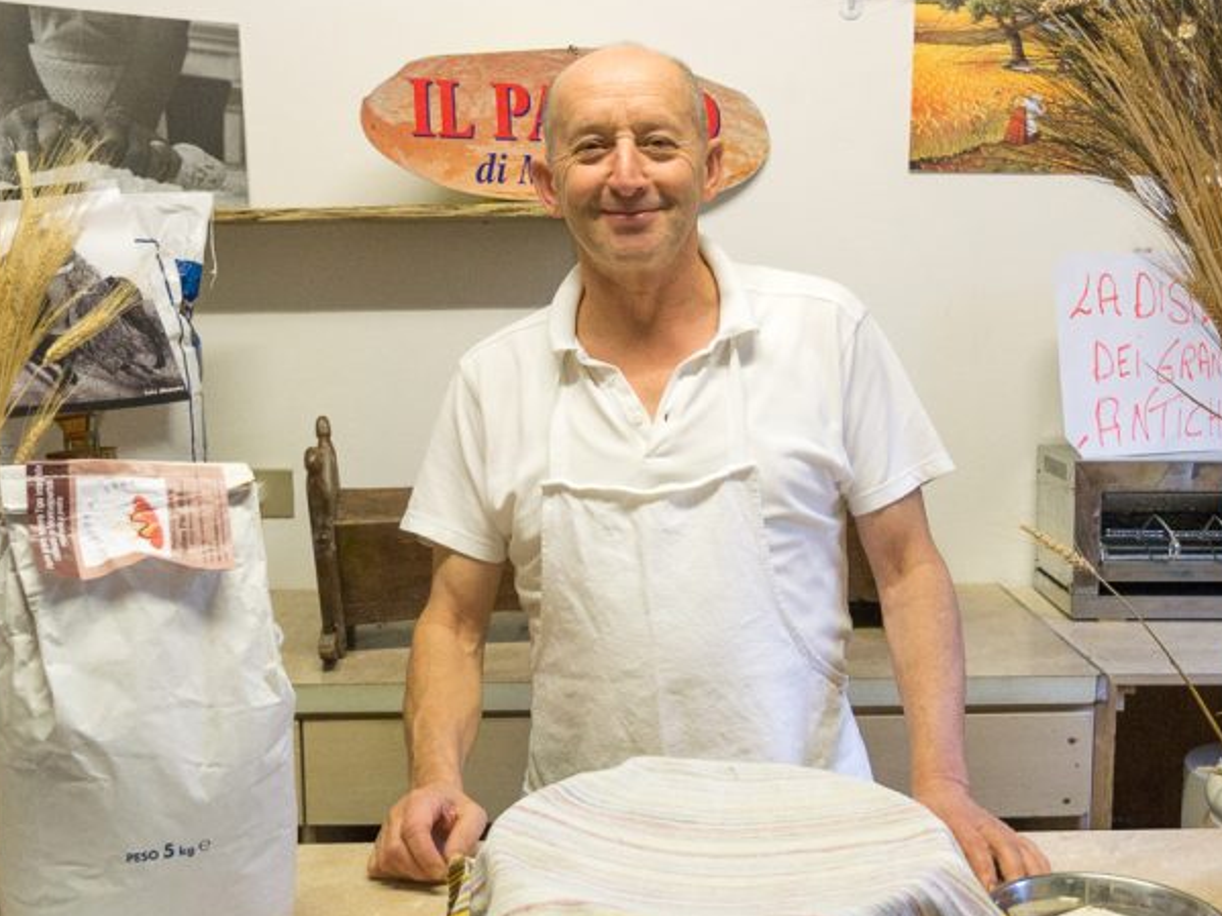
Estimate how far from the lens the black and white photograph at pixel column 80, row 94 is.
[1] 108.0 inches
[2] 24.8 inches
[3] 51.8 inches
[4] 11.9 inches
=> 1
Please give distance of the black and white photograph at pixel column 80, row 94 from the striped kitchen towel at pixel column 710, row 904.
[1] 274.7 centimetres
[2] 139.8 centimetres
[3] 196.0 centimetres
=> 3
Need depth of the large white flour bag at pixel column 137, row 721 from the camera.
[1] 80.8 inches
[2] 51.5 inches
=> 2
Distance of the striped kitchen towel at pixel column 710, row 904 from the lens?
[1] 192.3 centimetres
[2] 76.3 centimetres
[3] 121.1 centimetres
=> 3
